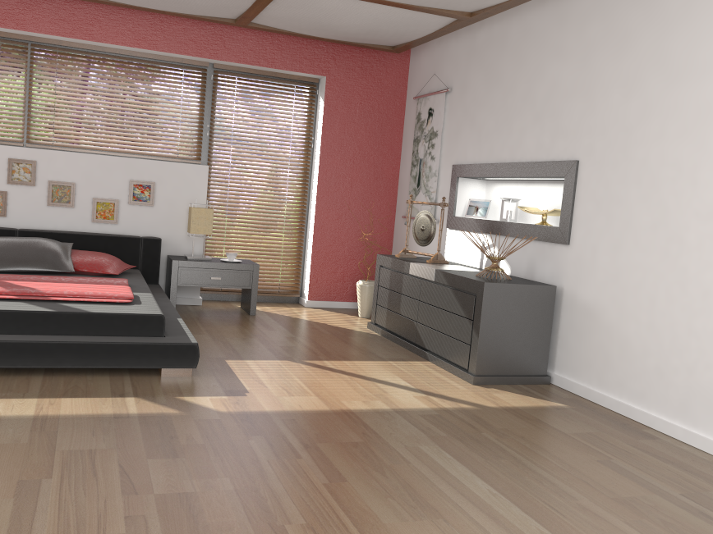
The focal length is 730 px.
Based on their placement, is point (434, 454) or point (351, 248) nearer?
point (434, 454)

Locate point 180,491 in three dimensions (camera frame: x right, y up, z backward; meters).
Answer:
(-0.58, -0.75, -2.41)

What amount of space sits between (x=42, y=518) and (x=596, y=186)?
10.9 ft

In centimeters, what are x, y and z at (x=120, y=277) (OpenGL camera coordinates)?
(-171, -8, -528)

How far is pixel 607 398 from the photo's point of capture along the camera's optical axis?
158 inches

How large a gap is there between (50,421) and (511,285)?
8.50 ft

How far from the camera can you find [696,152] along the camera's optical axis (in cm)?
353

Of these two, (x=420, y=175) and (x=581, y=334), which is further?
(x=420, y=175)

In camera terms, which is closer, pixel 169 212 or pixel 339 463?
pixel 339 463

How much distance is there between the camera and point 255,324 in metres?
5.60

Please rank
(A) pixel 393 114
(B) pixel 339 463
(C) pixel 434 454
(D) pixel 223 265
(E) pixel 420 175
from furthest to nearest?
(A) pixel 393 114, (E) pixel 420 175, (D) pixel 223 265, (C) pixel 434 454, (B) pixel 339 463

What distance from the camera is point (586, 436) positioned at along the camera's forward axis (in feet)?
11.3

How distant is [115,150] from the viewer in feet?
20.2

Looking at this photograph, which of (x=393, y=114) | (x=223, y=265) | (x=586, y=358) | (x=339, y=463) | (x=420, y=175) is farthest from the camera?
(x=393, y=114)

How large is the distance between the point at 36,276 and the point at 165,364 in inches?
56.3

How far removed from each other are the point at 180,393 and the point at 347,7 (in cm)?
298

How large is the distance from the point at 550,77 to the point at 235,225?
3.13 meters

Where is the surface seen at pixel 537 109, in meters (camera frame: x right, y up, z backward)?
(1.19, 1.04, -4.81)

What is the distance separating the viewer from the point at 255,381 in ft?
12.9

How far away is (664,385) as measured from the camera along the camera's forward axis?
3.64m

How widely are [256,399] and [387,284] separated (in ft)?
7.23

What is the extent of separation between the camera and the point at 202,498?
2.38 m

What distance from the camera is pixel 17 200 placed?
5707 millimetres
